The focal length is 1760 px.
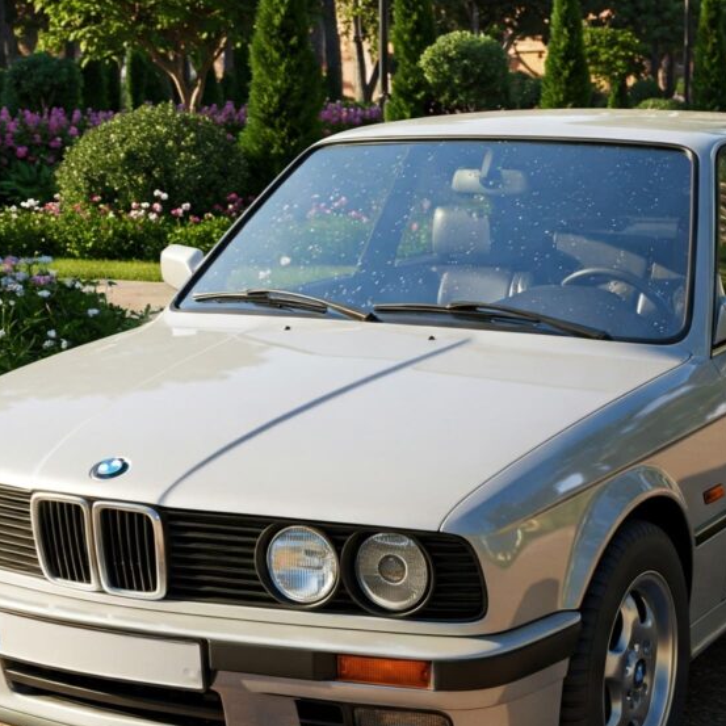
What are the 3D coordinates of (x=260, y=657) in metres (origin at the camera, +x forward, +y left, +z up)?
(3.64, 0.21, -0.61)

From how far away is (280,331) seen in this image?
16.0 feet

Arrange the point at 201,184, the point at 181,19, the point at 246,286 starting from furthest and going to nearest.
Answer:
the point at 181,19 > the point at 201,184 > the point at 246,286

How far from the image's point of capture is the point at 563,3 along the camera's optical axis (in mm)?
27608

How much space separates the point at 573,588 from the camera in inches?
149

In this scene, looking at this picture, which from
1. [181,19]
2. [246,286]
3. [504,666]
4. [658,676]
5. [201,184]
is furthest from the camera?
[181,19]

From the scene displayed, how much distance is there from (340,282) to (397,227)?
263 millimetres

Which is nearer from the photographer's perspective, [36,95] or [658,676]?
[658,676]

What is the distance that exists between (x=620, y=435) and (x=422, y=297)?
1.03 m

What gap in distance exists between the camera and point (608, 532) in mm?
3884

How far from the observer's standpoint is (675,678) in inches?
168

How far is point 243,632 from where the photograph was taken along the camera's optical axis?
12.0 ft

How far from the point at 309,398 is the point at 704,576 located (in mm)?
1140

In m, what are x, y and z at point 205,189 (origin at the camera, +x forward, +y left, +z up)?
(18.83, 1.69, 1.86)

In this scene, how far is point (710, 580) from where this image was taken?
4525 millimetres

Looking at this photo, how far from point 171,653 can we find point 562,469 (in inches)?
36.4

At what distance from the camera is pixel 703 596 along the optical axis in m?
4.49

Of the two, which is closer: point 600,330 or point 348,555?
point 348,555

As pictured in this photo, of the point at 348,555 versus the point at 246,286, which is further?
the point at 246,286

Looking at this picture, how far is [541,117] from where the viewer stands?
552 centimetres

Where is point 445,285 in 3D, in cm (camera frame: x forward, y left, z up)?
(492, -23, 22)

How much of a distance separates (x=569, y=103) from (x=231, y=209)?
1032 cm

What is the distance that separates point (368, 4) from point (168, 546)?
62.5m
